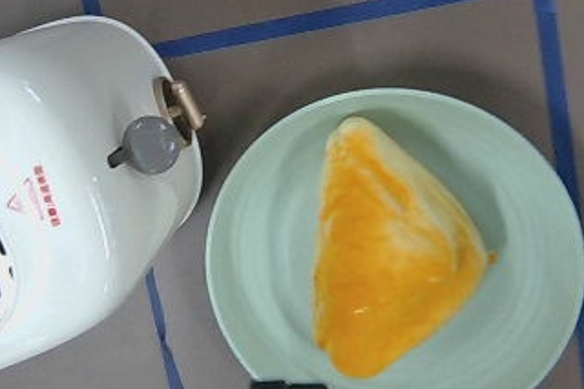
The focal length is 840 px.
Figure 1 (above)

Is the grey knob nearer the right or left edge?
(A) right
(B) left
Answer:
B
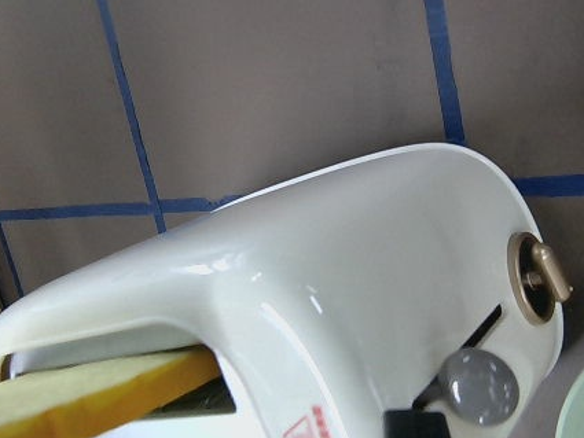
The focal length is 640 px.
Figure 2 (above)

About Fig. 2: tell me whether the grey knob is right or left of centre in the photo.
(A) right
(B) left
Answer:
A
